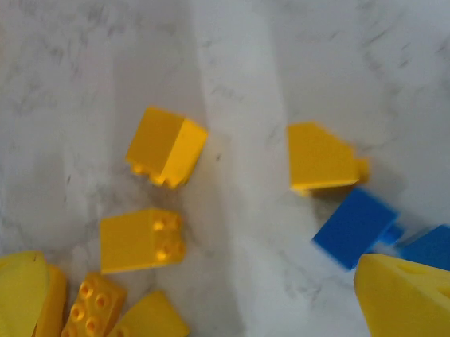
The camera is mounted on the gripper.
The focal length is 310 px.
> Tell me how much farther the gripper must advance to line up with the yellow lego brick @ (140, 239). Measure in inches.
Roughly 2.7 in ahead of the tips.
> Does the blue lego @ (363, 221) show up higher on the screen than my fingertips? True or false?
True.
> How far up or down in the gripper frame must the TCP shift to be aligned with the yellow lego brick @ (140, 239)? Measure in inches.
Go 1.9 in down.
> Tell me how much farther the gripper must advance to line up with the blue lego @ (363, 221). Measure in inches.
Roughly 1.4 in ahead of the tips.
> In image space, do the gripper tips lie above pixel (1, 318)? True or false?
True.
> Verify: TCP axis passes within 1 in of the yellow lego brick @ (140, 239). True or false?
False.
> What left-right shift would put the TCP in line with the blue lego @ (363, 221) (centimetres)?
6.7 cm to the right, roughly.
